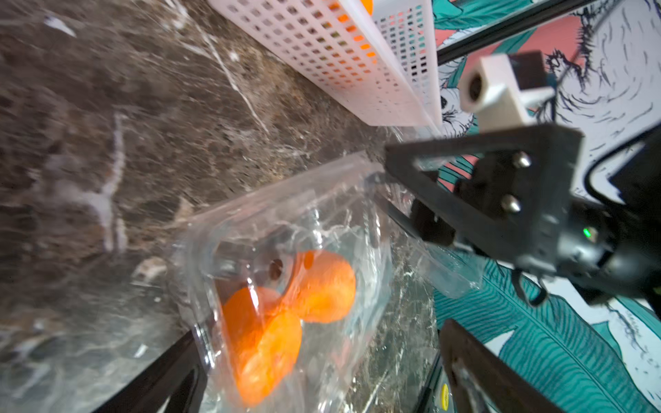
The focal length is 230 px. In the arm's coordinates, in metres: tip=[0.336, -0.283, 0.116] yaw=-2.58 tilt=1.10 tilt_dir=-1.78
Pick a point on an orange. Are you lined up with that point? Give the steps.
Orange: at (253, 355)
Spot straight below the gripper: (204, 304)
Gap right in the picture ≈ 0.004 m
Gap up in the picture ≈ -0.019 m
Picture right, in the arm's axes = (cos(yaw), sin(yaw)) = (cos(-2.58), sin(-2.58)) = (-0.846, -0.533)
Picture up, in the arm's axes = (-sin(yaw), cos(yaw)) = (0.533, -0.846)
Move = gap right × picture right + gap up × picture up = 0.004 × (-0.846, -0.533) + (-0.019) × (0.533, -0.846) = (-0.014, 0.014) m
Target = tip + move = (0.336, -0.283) + (-0.014, 0.014) = (0.322, -0.269) m
Length of the move = √((-0.014)² + 0.014²) = 0.01980 m
Lined up (within 0.02 m)? 0.01980 < 0.02, so yes
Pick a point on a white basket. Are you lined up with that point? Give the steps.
White basket: at (366, 57)
Spot straight below the gripper: (204, 304)
Gap right in the picture ≈ 0.071 m
Gap up in the picture ≈ 0.180 m
Picture right, in the arm's axes = (cos(yaw), sin(yaw)) = (cos(-2.58), sin(-2.58)) = (-0.846, -0.533)
Picture up, in the arm's axes = (-sin(yaw), cos(yaw)) = (0.533, -0.846)
Move = gap right × picture right + gap up × picture up = 0.071 × (-0.846, -0.533) + 0.180 × (0.533, -0.846) = (0.036, -0.190) m
Target = tip + move = (0.336, -0.283) + (0.036, -0.190) = (0.372, -0.473) m
Length of the move = √(0.036² + (-0.190)²) = 0.193 m
Lined up (within 0.02 m)? 0.193 ≥ 0.02, so no
